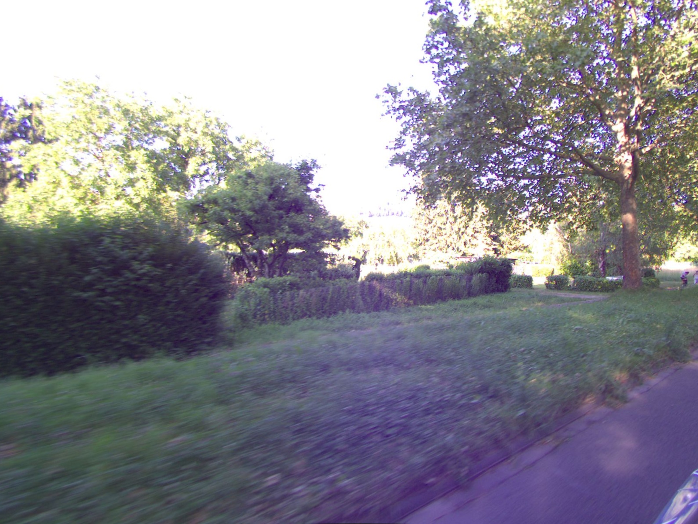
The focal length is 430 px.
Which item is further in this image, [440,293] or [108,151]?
[108,151]

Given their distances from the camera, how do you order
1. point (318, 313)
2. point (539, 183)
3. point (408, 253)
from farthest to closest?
point (408, 253) → point (539, 183) → point (318, 313)

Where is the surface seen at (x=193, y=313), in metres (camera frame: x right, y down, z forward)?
(-3.47, 1.10, 9.81)

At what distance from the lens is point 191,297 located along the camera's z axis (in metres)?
9.64

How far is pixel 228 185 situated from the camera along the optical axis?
2099 centimetres

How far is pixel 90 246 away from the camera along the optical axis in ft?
28.5

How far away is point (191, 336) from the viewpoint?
9629mm

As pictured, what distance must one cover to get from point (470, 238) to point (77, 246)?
6592 cm

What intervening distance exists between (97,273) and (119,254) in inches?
23.7

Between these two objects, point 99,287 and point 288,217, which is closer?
point 99,287

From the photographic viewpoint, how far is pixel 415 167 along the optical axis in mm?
17726

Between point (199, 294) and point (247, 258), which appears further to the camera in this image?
point (247, 258)

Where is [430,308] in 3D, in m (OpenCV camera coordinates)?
(3.70, 2.00, 19.57)

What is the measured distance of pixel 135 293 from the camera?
9142 mm

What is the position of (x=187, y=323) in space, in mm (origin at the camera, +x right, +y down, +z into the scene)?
(-3545, 1310, 9660)

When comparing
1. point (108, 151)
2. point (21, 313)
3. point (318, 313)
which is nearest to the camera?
point (21, 313)

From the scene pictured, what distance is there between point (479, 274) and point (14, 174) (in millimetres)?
51177

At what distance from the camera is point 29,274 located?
799 cm

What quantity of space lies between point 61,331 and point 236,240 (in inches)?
525

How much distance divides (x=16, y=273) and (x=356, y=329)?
28.8 ft

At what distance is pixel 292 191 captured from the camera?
18.1 meters

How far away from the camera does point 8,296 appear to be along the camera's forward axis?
25.6 ft

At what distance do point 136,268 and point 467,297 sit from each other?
63.8 ft
